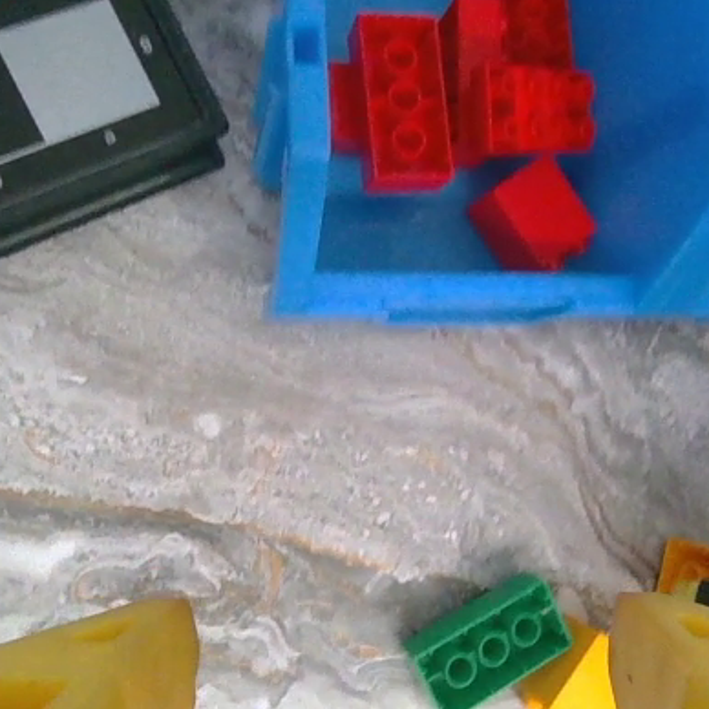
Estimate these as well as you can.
Input: If the red lego located at (534, 223) were dragged vertically to the bottom of the photo, would the bottom-right quarter contain it?
(A) yes (B) no
Output: A
Input: To put the red lego located at (534, 223) at the image centre by sliding the object itself, should it move left or right?
(A) left (B) right
Output: A
